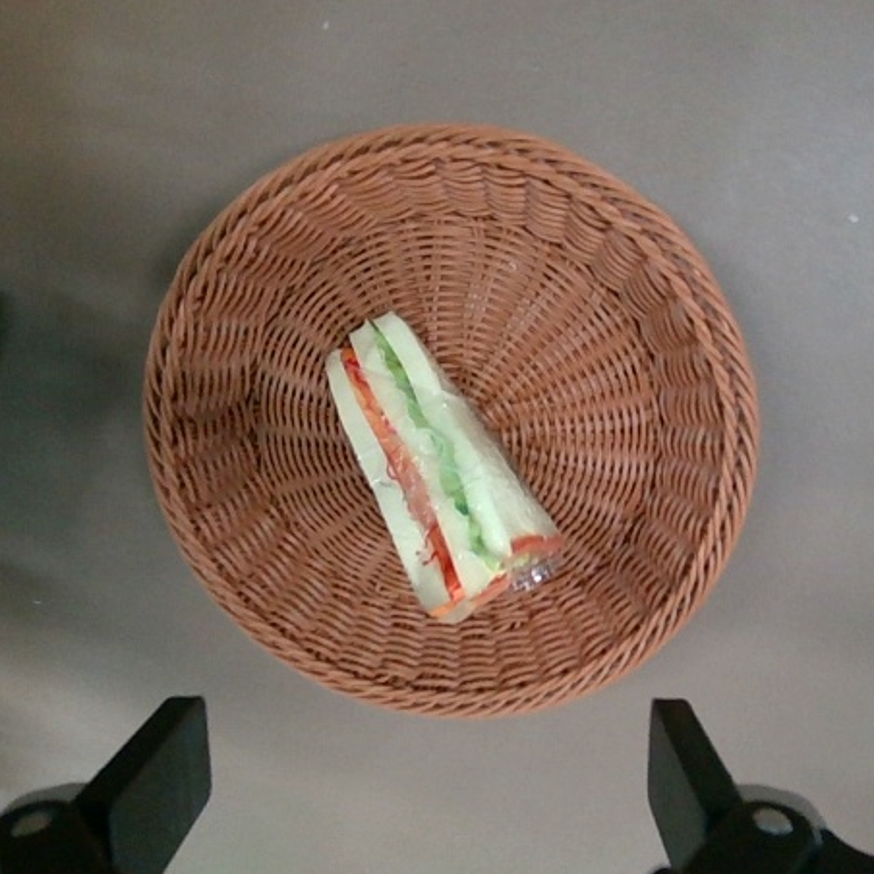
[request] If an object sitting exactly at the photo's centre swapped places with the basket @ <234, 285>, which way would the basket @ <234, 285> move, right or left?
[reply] right
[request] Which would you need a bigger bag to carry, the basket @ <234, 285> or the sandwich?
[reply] the basket
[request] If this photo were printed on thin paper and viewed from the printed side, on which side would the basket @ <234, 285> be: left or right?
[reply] left
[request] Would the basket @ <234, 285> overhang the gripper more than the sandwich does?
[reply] yes
